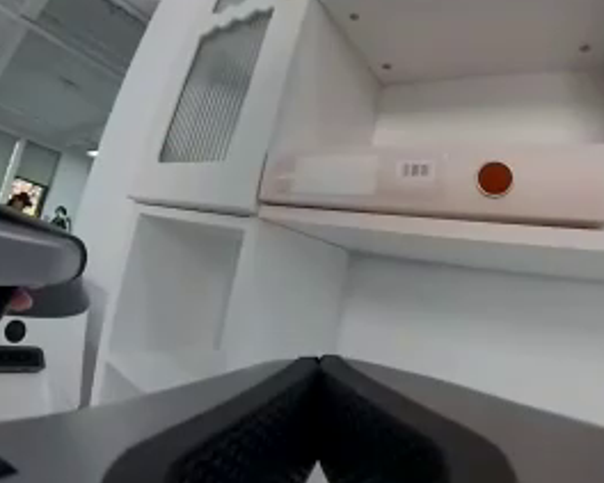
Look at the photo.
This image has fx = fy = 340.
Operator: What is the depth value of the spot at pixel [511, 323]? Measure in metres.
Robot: 0.397
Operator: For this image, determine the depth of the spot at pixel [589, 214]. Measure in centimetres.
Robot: 19.0
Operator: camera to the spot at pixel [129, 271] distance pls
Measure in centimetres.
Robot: 52.3
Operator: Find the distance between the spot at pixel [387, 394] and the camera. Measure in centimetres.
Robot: 8.6
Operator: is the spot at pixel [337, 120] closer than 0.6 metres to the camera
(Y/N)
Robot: Y
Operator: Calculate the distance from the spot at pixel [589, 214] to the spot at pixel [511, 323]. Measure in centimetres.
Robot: 25.2
